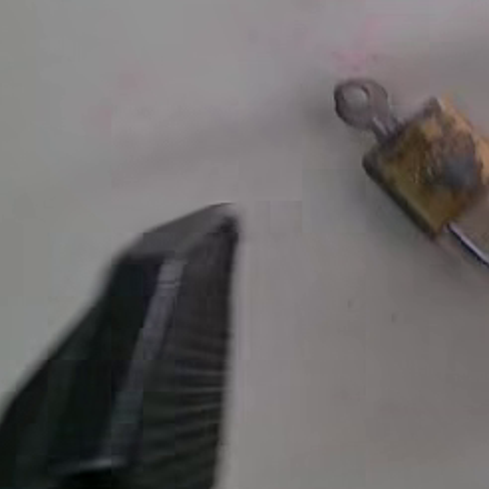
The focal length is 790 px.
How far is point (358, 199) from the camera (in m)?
0.169
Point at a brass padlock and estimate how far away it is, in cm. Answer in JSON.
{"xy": [434, 162], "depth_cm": 16.4}
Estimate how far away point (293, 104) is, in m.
0.177
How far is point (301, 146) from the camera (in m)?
0.173
